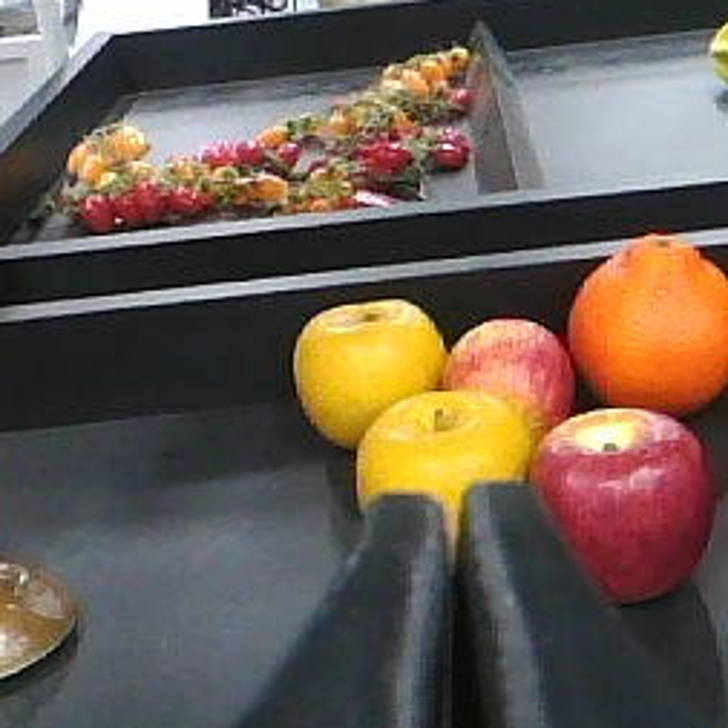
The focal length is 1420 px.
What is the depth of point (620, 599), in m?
0.601
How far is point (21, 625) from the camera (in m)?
0.613
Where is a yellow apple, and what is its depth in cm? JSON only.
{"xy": [364, 358], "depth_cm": 73.3}
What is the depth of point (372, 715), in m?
0.081
